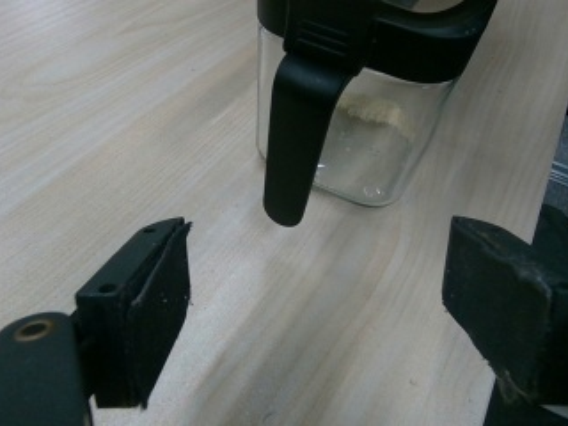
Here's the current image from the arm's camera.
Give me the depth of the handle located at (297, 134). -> 113 mm.
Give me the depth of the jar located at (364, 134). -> 141 mm.
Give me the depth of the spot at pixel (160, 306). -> 79 mm.
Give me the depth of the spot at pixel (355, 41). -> 100 mm.
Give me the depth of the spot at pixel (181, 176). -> 175 mm.
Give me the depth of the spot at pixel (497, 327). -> 77 mm.
